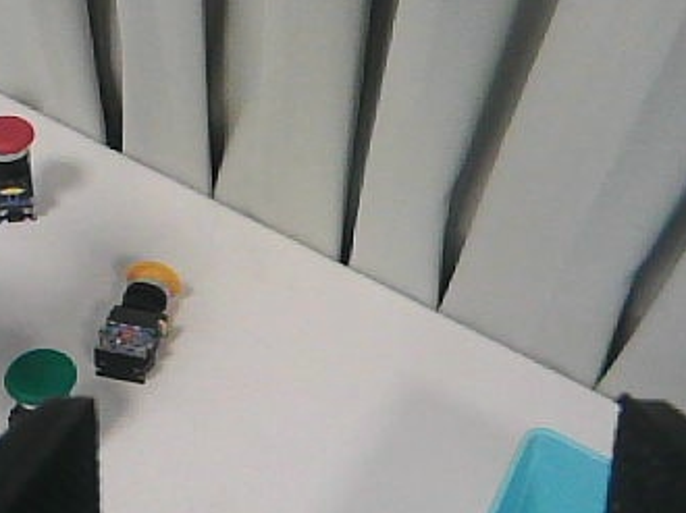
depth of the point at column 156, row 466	646 mm.
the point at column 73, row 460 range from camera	103 mm.
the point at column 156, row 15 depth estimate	696 mm.
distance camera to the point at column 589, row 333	702 mm.
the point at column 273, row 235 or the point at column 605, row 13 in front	The point at column 605, row 13.
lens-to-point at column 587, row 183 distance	600 mm.
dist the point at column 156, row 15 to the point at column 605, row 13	316 mm.
